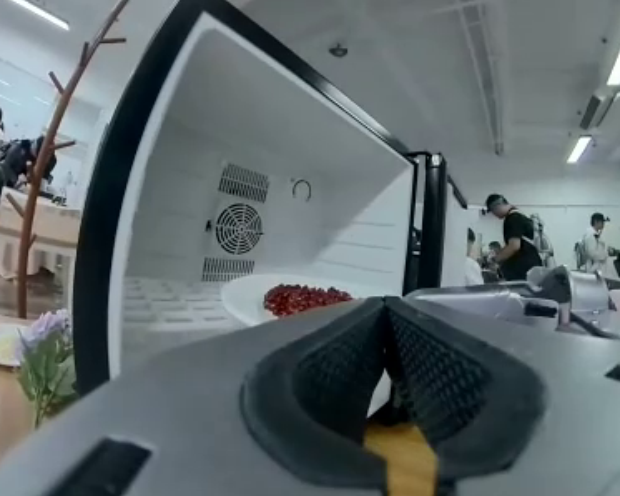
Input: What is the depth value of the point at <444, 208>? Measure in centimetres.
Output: 37.4 centimeters.
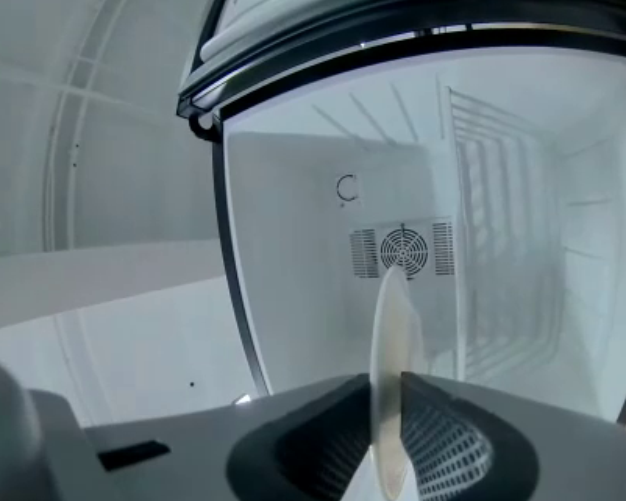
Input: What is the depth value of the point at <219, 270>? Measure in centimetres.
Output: 131.5 centimeters.
